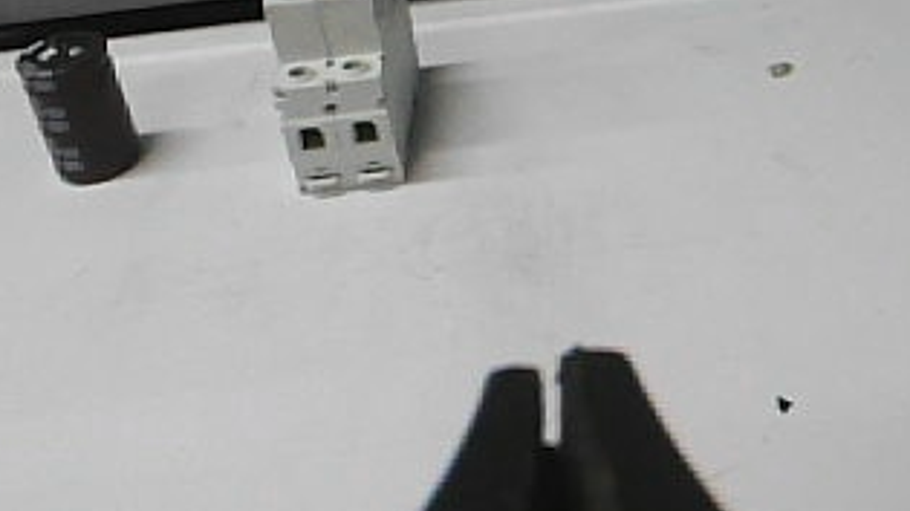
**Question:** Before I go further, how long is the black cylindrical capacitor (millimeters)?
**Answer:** roughly 53 mm

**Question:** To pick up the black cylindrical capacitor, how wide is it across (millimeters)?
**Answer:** roughly 28 mm

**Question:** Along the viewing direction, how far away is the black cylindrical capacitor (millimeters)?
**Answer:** roughly 478 mm

